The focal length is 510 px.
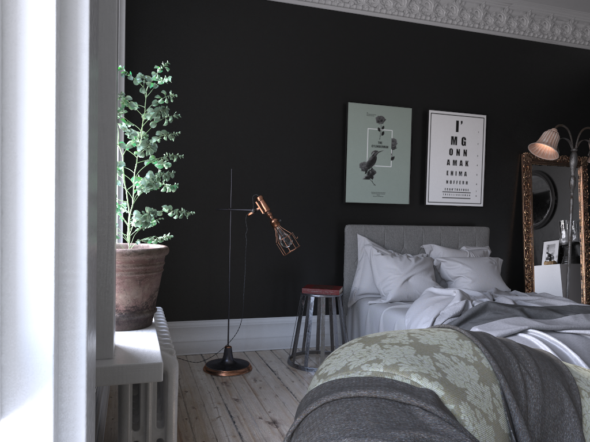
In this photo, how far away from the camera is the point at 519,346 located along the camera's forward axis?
1.34 m

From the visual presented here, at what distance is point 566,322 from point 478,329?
0.71m

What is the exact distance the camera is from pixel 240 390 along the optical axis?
4.02 meters

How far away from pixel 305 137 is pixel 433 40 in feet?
6.17

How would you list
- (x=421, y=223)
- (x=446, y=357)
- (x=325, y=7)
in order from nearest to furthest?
(x=446, y=357), (x=325, y=7), (x=421, y=223)

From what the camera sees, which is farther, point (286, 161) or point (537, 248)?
point (537, 248)

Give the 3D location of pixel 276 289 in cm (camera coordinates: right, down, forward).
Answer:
(-19, 60, 526)

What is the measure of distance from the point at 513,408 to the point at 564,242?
5.86 metres

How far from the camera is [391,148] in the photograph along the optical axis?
18.1 feet

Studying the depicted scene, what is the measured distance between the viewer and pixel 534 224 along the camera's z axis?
6098 millimetres

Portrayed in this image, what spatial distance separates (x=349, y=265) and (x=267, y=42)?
2.41m

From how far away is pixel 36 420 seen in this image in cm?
57

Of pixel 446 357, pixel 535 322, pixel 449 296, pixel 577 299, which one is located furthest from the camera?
pixel 577 299

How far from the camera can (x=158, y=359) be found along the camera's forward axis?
1719 mm

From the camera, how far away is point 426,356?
3.51 feet

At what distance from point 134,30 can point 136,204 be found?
161cm

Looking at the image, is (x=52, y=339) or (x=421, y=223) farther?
(x=421, y=223)

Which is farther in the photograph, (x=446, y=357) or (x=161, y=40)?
(x=161, y=40)

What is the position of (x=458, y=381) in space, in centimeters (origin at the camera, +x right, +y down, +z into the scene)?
(33, 30, 102)

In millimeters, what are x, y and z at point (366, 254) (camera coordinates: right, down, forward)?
(728, 240, 5225)

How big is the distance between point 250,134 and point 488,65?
297 cm

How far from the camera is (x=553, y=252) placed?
20.2ft

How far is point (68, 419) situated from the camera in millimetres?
642
